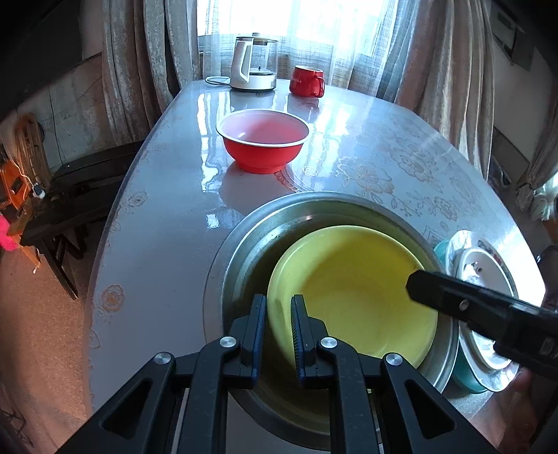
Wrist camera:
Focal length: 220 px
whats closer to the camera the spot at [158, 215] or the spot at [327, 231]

the spot at [327, 231]

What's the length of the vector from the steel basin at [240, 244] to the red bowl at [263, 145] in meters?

0.125 metres

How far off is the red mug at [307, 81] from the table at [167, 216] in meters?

0.498 metres

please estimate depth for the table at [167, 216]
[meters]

0.198 metres

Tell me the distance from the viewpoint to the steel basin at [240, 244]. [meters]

0.127 metres

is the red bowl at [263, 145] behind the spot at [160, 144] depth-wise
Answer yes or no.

no

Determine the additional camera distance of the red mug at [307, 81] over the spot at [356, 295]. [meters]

0.289 metres

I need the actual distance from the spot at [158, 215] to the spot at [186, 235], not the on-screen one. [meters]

0.046 metres

